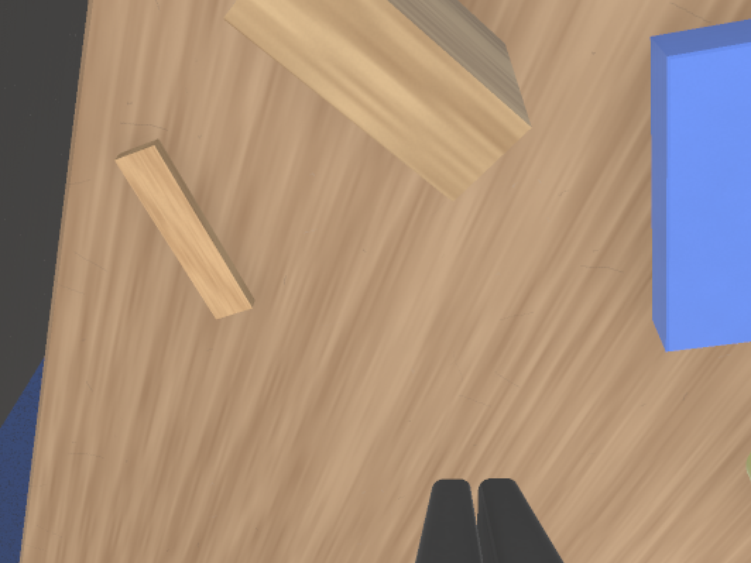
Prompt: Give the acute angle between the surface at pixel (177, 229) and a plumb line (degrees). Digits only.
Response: 90

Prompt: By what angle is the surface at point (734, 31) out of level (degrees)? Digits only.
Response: 90

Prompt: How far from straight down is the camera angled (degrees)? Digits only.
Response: 35

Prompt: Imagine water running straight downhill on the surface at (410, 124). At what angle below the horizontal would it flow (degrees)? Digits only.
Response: 0

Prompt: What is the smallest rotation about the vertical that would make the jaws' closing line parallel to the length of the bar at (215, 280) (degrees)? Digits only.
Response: 70

